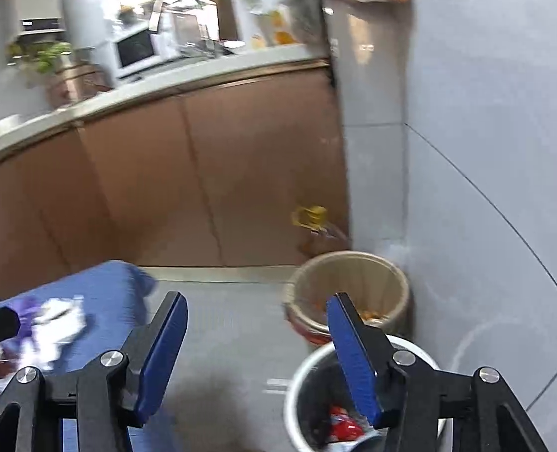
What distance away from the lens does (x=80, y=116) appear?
34.89 inches

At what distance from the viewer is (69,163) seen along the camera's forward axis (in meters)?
0.882

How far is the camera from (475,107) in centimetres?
27.1

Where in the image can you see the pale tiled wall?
(511, 124)

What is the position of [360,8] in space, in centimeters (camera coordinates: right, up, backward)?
(17.8, 44.4, -49.8)

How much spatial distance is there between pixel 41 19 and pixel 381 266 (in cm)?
186.6

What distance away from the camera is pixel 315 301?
0.762m

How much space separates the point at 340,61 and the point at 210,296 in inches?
35.92

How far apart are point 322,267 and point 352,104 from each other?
1.308ft

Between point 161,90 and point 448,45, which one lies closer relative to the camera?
point 448,45

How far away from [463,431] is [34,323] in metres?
0.549

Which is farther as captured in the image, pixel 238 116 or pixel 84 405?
pixel 238 116

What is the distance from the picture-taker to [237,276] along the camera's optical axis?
1.145m

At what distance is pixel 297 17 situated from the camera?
56.5cm

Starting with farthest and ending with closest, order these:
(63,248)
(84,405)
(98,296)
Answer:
(63,248), (98,296), (84,405)

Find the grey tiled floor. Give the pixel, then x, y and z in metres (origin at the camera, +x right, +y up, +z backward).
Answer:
(232, 323), at (-0.153, -0.330, -0.993)

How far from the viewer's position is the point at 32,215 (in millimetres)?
723

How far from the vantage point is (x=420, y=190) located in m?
0.569

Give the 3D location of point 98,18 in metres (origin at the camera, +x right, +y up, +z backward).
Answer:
(-0.951, 1.128, -1.154)

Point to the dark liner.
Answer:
[317, 405]

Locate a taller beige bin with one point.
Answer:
(351, 288)
